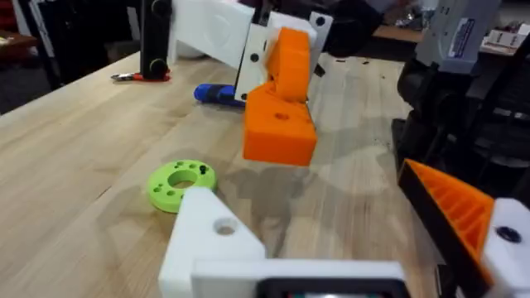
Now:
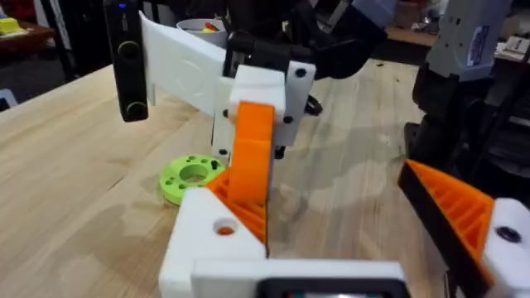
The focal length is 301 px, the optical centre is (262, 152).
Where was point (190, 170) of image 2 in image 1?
[178, 176]
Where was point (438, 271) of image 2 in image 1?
[429, 265]
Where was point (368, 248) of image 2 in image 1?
[360, 246]
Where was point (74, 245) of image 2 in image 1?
[61, 258]
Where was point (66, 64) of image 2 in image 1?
[50, 73]
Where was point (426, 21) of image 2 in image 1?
[410, 17]
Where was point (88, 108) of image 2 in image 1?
[72, 117]
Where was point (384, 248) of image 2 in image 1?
[376, 245]
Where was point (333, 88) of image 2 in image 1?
[320, 86]
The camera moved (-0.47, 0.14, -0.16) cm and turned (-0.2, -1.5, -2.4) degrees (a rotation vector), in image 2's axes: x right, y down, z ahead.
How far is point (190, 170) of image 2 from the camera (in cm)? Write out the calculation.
Same point in image 1: (178, 176)
Lens distortion: small
With the camera's turn undone = (178, 176) rotated by (0.2, 1.5, 2.4) degrees = (186, 171)
Shift in x = 186 - 190 = -4 px, too small to triangulate
Depth ≈ 41.7 cm
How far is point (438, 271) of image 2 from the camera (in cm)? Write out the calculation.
Same point in image 1: (429, 265)
Lens distortion: small
With the camera's turn undone = (429, 265) rotated by (0.2, 1.5, 2.4) degrees = (434, 273)
Shift in x = 434 - 438 = -4 px, too small to triangulate
Depth ≈ 32.6 cm
